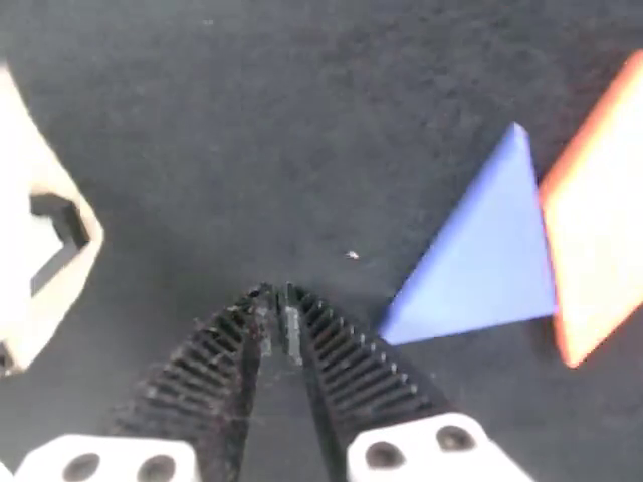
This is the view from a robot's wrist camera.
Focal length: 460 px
Estimate the camera's range to the darker blue triangle near [482, 261].
A. 2.8 inches B. 1.7 inches C. 1.1 inches D. 4.5 inches
D.
what depth is the point at [162, 238] at
A. 2.5 inches B. 18.8 inches C. 4.9 inches D. 9.6 inches
C.
depth from camera for the point at [374, 108]
A. 4.2 inches B. 6.4 inches
A.
Estimate the camera's range to the point at [44, 346].
A. 5.7 inches B. 3.6 inches
A.
So how far away from us is the point at [161, 36] in this picture?
A. 5.8 inches B. 4.0 inches C. 8.3 inches
B.
